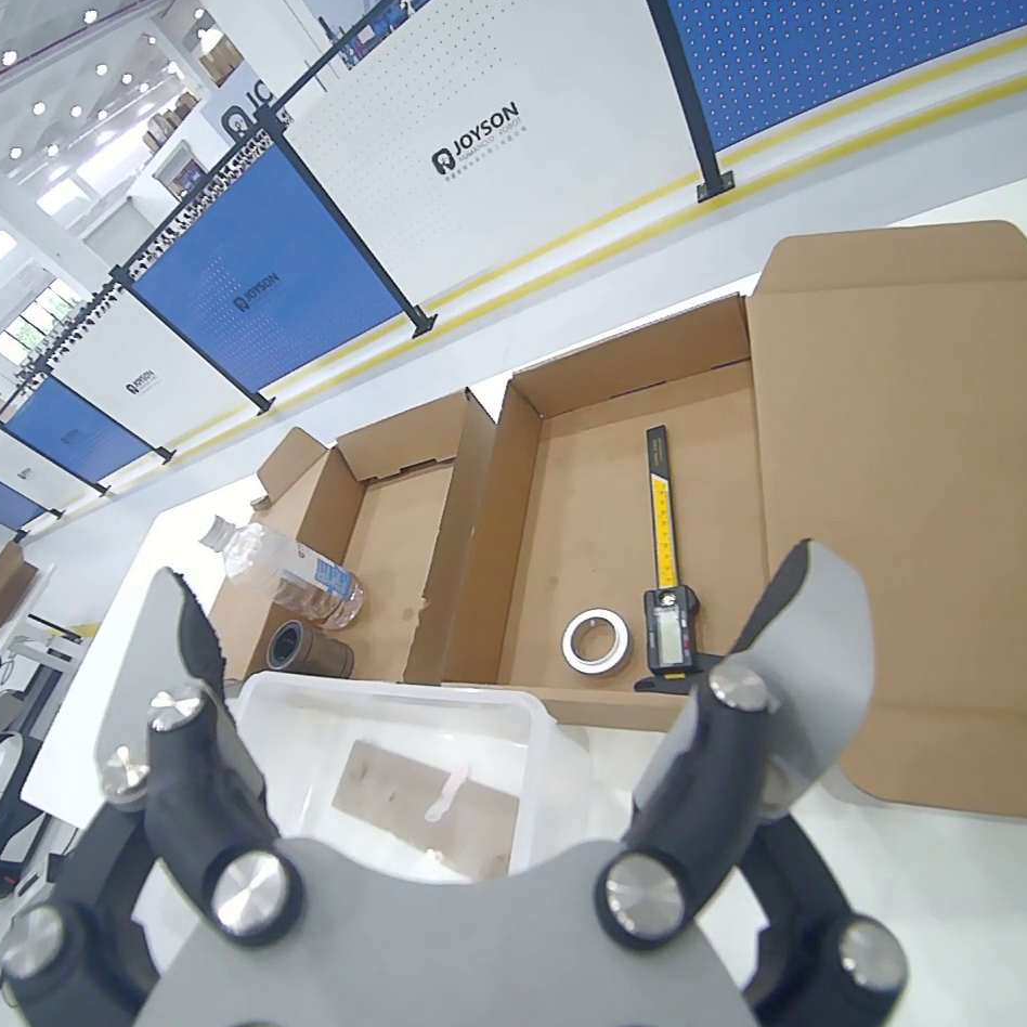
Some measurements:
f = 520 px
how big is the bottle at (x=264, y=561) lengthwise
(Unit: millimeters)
173 mm
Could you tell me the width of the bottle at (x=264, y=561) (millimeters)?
57 mm
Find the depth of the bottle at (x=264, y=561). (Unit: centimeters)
48.2 cm
